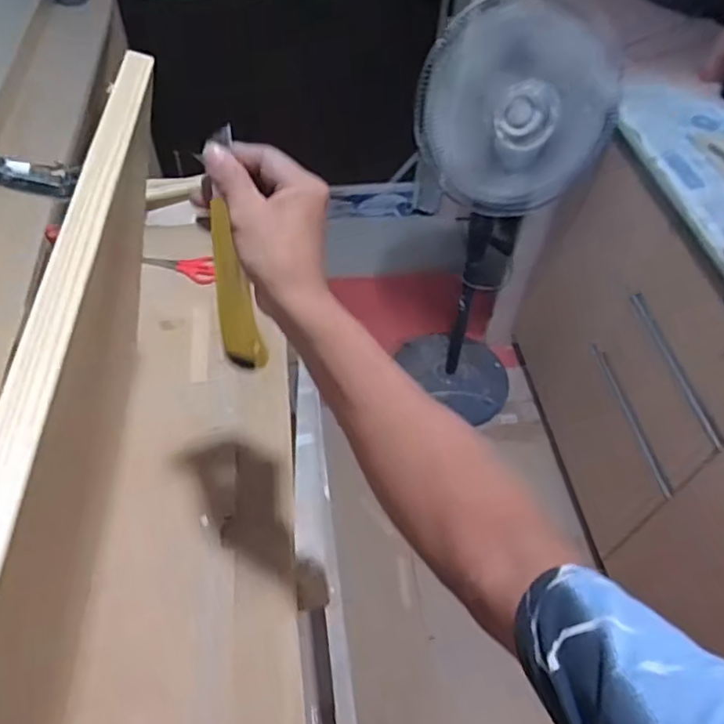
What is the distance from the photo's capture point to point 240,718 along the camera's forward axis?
0.518 metres

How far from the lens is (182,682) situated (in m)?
0.538

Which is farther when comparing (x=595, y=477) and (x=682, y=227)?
(x=595, y=477)

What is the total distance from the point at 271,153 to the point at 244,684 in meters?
0.465

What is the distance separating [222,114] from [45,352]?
1.778m

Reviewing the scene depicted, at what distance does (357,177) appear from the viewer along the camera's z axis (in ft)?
6.672

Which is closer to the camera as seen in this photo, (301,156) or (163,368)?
(163,368)

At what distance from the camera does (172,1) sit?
1684 mm

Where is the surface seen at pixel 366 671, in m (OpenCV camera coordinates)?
(0.010, 0.698, 1.277)

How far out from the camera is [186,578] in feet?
1.912

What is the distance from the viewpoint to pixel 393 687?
1.258 meters

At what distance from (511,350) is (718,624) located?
42.11 inches

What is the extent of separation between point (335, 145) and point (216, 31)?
46.7cm

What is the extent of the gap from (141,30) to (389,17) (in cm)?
70.5

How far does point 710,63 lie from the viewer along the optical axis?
1355mm

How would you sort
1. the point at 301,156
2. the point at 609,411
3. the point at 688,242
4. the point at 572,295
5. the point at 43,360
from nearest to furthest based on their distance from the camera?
the point at 43,360 < the point at 688,242 < the point at 609,411 < the point at 572,295 < the point at 301,156

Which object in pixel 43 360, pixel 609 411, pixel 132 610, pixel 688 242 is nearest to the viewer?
pixel 43 360

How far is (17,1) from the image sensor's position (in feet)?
4.533

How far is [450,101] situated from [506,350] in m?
0.832

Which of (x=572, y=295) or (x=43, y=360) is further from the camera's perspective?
(x=572, y=295)

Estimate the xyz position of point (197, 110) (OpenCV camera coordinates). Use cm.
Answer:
(-50.7, -77.2, 186.1)

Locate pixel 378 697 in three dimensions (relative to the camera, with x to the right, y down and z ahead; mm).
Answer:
(36, 748, 1259)

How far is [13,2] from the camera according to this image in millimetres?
1372
